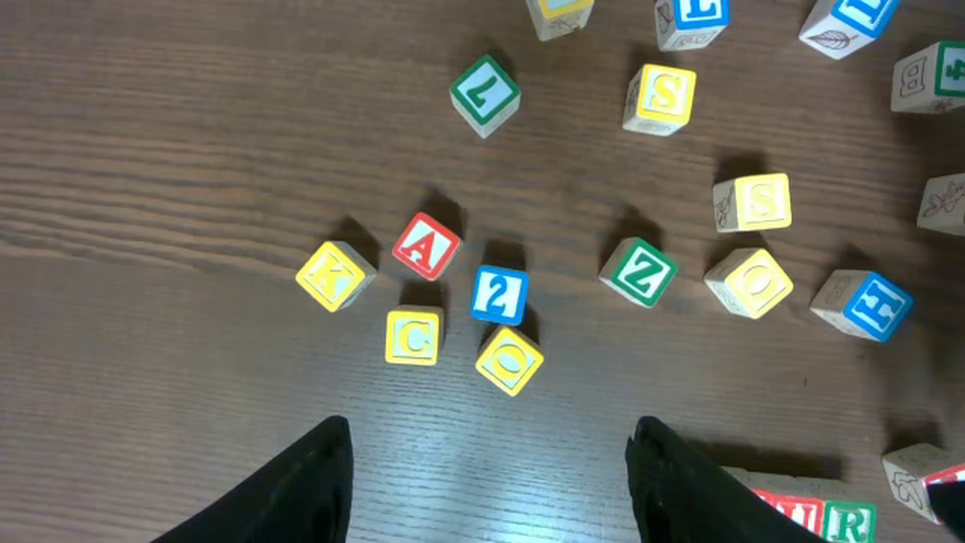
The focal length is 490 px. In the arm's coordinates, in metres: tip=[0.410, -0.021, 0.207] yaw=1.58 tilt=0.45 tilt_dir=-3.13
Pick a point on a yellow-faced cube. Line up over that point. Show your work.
Yellow-faced cube: pixel (510, 359)
Where the gripper would land: (484, 323)
Error right in the image: about 0.015 m
Error up in the image: about -0.017 m
Image right, in the arm's axes = (cos(yaw), sin(yaw)) = (cos(1.58), sin(1.58)) = (-0.009, 1.000)
Image up, in the arm's axes = (-sin(yaw), cos(yaw)) = (-1.000, -0.009)
Move = error right * image right + error up * image up = 0.015 * (-0.009, 1.000) + (-0.017) * (-1.000, -0.009) = (0.017, 0.015) m
Target = tip + move = (0.410, -0.021) + (0.017, 0.015) = (0.427, -0.006) m
Length of the move = sqrt(0.017^2 + 0.015^2) = 0.023 m
Lined up before moving (within 0.02 m)? 0.023 >= 0.02, so no
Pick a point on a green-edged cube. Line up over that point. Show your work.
Green-edged cube: pixel (638, 272)
Where the gripper would land: (484, 323)
Error right in the image: about 0.086 m
Error up in the image: about 0.033 m
Image right, in the arm's axes = (cos(yaw), sin(yaw)) = (cos(1.58), sin(1.58)) = (-0.009, 1.000)
Image up, in the arm's axes = (-sin(yaw), cos(yaw)) = (-1.000, -0.009)
Move = error right * image right + error up * image up = 0.086 * (-0.009, 1.000) + 0.033 * (-1.000, -0.009) = (-0.034, 0.086) m
Target = tip + move = (0.410, -0.021) + (-0.034, 0.086) = (0.376, 0.065) m
Length of the move = sqrt((-0.034)^2 + 0.086^2) = 0.092 m
Lined up before moving (within 0.02 m)? 0.092 >= 0.02, so no
